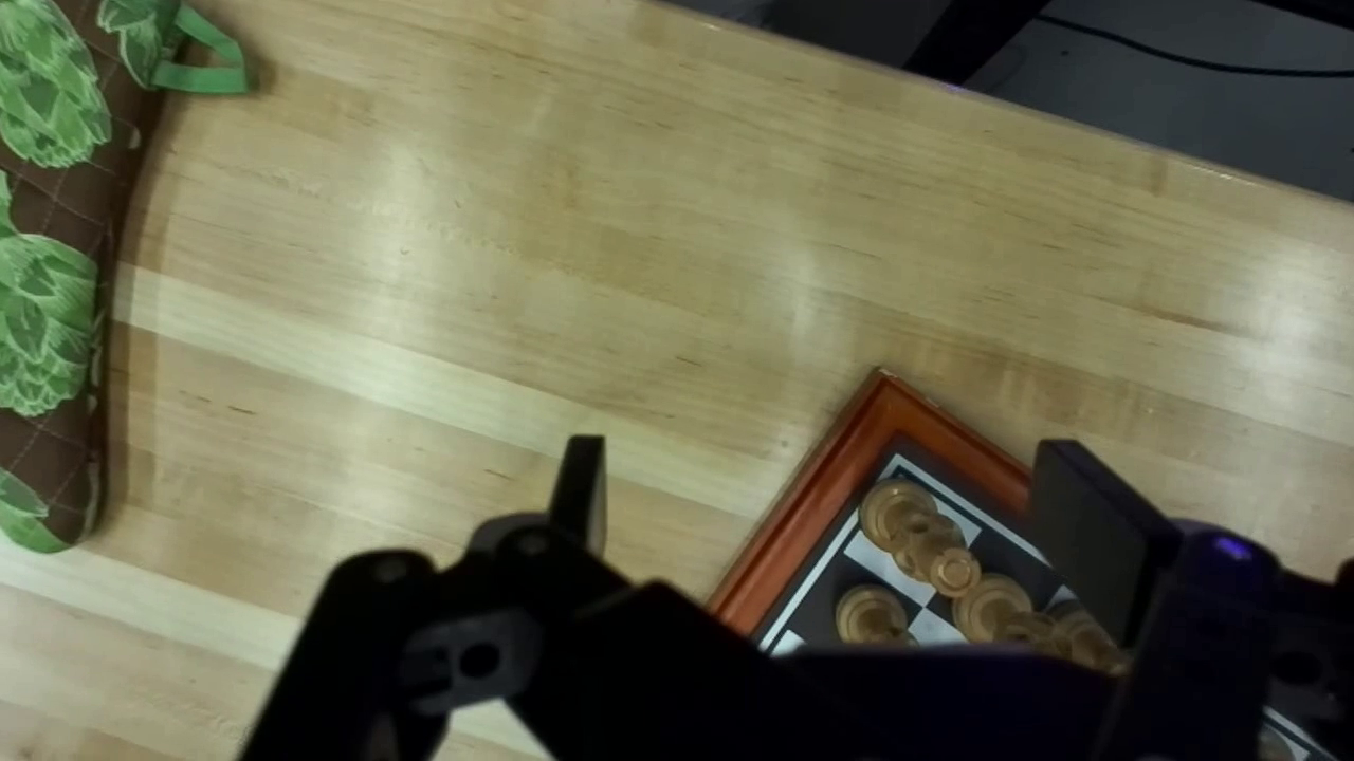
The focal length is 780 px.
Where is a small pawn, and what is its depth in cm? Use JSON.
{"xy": [872, 616], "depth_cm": 30.5}
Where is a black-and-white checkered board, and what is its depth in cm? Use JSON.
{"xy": [848, 563], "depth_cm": 31.9}
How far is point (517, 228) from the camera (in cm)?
33.8
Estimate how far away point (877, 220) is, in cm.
33.2
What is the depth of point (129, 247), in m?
0.34
